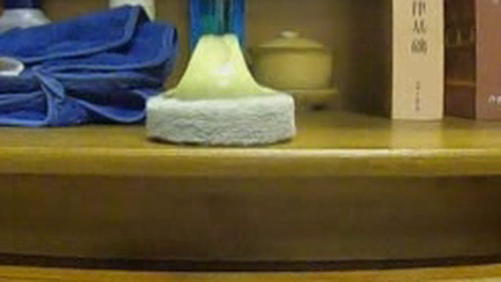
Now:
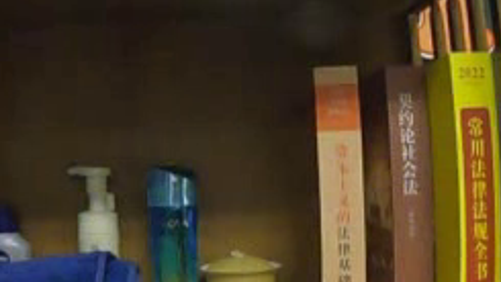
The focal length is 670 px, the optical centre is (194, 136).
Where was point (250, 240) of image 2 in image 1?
[303, 23]
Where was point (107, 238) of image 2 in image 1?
[141, 5]
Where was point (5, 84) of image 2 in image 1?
out of view
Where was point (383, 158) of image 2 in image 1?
out of view
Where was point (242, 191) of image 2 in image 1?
out of view
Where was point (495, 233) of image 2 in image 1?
out of view
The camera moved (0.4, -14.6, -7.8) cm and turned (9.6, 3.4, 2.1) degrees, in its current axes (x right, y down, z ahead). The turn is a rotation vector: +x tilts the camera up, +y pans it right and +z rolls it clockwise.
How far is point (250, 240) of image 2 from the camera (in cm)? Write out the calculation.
Match in image 1: (303, 23)
Lens distortion: too large to triangulate
Estimated depth: about 75.6 cm
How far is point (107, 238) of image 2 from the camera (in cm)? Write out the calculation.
Match in image 1: (141, 5)
Lens distortion: too large to triangulate
Estimated depth: about 72.0 cm
